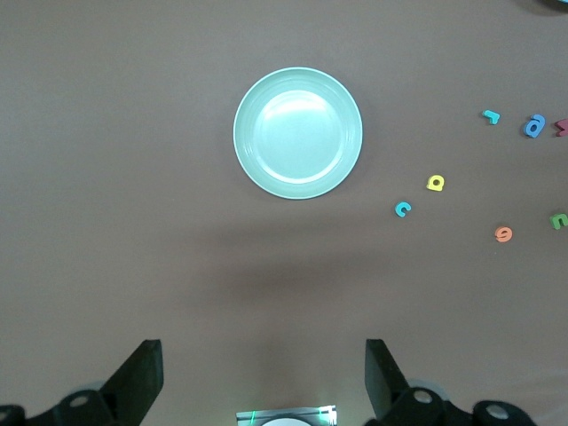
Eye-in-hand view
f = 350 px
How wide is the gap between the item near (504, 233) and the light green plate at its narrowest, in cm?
approx. 27.6cm

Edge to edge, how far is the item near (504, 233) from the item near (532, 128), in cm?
approx. 14.7cm

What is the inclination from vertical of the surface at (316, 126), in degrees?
approx. 89 degrees

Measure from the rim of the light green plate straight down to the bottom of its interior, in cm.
approx. 1.9cm

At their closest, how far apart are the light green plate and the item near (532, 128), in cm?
approx. 26.3cm

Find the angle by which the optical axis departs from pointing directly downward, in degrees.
approx. 12 degrees

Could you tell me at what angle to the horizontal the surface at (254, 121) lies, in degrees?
approx. 21 degrees

